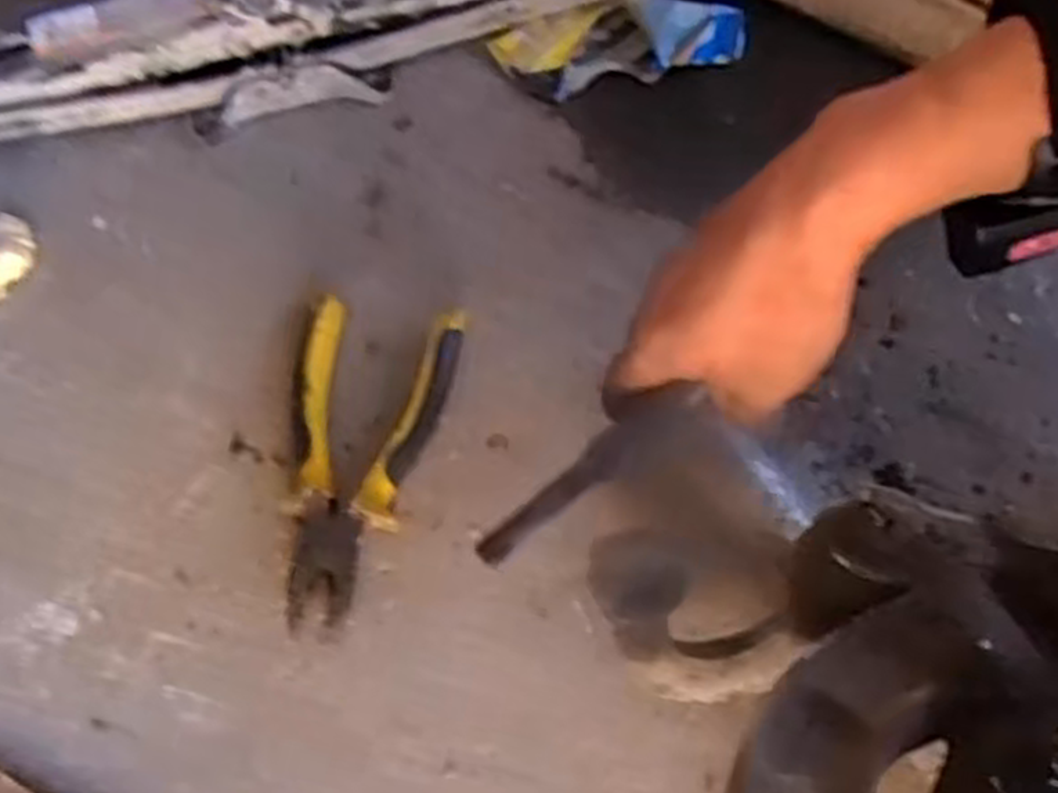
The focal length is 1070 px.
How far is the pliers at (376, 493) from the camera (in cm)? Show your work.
Opposite edges: (346, 310), (285, 617)
Actual size across the line of sight ≈ 16.4 cm
Size in pixels = √((346 - 285)² + (617 - 310)²) = 313 px
Depth = focal length · actual size / size in pixels = 1070 · 16.4 / 313 = 56.1 cm
